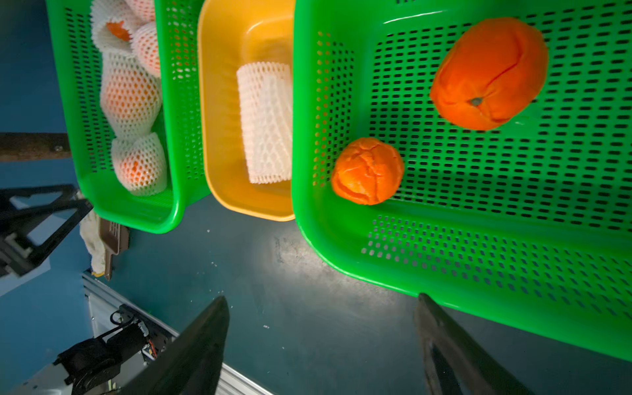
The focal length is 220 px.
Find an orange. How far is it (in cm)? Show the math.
Position in the image: (367, 176)
Edges: (337, 159), (399, 184)
Span in pixels = sqrt((399 - 337)^2 + (184 - 159)^2) = 67 px
Real span ≈ 6.2 cm
Depth = focal length * real span / span in pixels = 220 * 6.2 / 67 = 20.4 cm
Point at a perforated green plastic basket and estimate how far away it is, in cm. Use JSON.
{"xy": [501, 231], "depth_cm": 21.8}
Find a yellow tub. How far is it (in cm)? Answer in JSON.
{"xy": [244, 29], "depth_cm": 29.7}
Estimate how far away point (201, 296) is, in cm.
45.4
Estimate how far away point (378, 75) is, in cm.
24.8
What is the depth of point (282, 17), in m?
0.280
